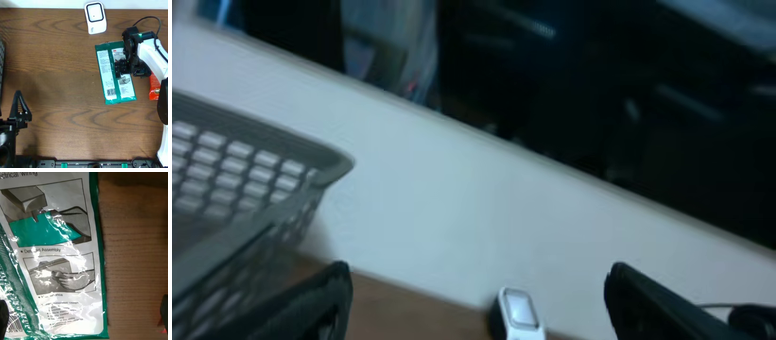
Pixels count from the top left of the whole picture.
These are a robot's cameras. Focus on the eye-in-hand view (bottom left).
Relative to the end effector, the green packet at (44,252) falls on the left.
